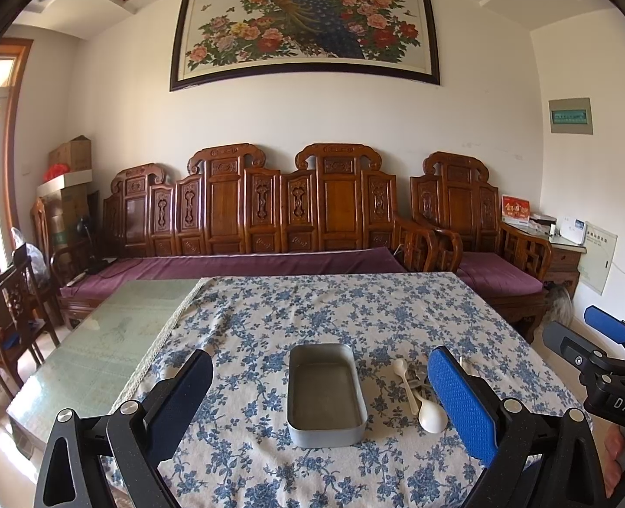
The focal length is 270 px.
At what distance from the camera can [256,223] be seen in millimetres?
1591

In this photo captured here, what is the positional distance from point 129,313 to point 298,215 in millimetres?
1101

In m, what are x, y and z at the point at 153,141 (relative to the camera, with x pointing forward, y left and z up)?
(1.520, 1.116, 0.817)

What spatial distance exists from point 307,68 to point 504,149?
59.17 inches

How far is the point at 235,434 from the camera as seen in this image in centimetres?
35.4

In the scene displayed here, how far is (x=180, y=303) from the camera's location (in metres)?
0.777

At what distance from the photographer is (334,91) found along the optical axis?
1.456m

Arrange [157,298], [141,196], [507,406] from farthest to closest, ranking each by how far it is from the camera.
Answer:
[141,196] → [157,298] → [507,406]

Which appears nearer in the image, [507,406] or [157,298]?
[507,406]

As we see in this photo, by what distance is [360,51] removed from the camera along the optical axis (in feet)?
4.404

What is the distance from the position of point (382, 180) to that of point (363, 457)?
1.501 meters

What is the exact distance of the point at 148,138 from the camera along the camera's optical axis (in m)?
1.513

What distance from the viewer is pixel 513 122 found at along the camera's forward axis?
56.07 inches

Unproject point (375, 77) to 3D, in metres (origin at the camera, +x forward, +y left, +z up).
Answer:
(1.415, -0.394, 1.147)

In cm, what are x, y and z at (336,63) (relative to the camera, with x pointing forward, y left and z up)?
(137.7, -14.3, 122.3)

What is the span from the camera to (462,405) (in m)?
0.075

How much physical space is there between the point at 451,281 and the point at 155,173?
6.080 ft

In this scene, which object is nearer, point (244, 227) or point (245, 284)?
point (245, 284)

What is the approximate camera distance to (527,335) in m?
1.108

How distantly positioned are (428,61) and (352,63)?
0.530 metres

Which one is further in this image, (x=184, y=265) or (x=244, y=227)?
(x=244, y=227)

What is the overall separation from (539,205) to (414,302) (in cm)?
185.3

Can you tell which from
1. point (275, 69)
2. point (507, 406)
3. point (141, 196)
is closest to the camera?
point (507, 406)
